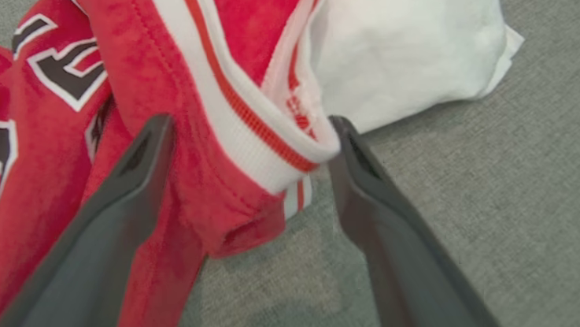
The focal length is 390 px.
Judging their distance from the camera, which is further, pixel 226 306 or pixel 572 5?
pixel 572 5

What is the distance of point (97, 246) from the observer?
0.221ft

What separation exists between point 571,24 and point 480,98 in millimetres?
65

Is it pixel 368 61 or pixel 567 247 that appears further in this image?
pixel 567 247

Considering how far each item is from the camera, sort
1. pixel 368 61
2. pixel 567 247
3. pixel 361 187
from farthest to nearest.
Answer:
pixel 567 247 > pixel 368 61 > pixel 361 187

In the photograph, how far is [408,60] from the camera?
5.14 inches

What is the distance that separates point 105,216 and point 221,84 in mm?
42

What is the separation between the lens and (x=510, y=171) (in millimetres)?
157

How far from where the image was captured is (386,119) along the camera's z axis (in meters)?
0.138

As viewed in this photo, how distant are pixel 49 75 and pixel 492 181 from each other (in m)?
0.160

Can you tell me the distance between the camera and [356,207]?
0.086 m

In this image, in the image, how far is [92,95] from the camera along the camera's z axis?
10.8 centimetres

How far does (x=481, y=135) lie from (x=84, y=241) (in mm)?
146

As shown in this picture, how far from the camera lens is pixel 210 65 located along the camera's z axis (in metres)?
0.096

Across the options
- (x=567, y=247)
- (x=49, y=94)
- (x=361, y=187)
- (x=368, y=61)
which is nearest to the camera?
(x=361, y=187)

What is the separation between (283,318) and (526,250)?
0.088 meters

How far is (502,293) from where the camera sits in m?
0.145

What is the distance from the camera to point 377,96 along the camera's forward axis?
134 millimetres

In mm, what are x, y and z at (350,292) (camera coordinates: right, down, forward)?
(19, 42, 138)

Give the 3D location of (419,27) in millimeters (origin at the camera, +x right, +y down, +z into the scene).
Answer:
(42, -45, 128)

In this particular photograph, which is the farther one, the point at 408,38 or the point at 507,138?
the point at 507,138

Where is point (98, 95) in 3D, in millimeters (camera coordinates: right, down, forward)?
(-58, -20, 109)

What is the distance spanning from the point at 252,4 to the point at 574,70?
14.6cm
